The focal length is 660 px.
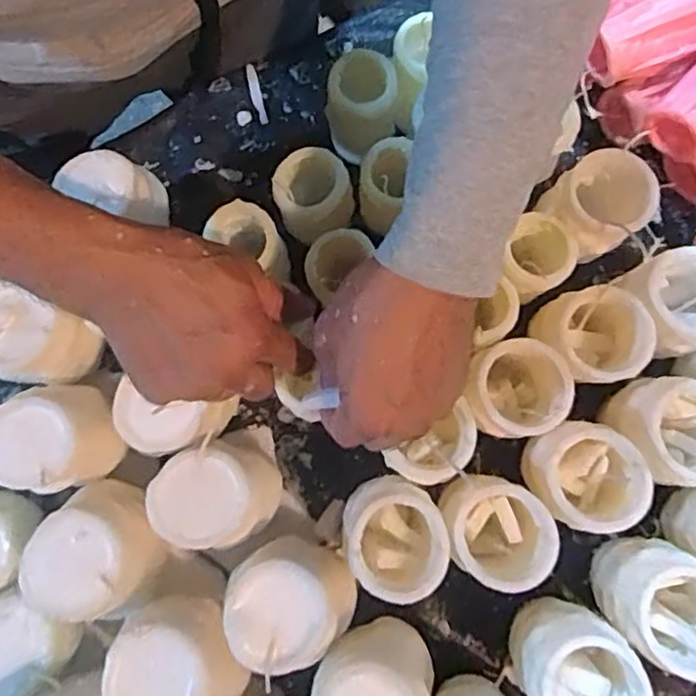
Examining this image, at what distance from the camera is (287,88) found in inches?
22.06

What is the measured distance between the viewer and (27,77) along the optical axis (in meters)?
0.45

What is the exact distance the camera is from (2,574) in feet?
1.48

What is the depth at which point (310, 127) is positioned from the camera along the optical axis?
0.56 m

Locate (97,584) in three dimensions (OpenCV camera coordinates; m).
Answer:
(-0.149, 0.136, 0.414)

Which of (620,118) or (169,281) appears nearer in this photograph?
(169,281)

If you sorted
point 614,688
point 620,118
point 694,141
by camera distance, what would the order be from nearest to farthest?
point 614,688
point 694,141
point 620,118

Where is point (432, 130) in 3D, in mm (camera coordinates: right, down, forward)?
(43, -110, 321)

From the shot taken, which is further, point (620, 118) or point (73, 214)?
point (620, 118)

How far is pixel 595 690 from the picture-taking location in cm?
42.4

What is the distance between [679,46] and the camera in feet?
1.62

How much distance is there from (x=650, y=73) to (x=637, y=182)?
142 mm

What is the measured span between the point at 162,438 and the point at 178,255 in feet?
0.44

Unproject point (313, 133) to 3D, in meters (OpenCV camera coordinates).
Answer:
(-0.030, -0.191, 0.559)

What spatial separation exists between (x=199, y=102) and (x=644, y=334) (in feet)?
1.30

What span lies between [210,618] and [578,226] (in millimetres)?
354

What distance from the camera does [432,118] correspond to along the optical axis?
322 mm

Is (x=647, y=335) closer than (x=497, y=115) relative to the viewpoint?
No

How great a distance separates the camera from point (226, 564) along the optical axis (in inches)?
20.56

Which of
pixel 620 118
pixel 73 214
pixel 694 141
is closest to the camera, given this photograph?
pixel 73 214

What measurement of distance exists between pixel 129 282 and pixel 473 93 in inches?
7.75

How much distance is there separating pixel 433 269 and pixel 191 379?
0.14 m

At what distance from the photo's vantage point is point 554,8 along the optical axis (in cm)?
28.7
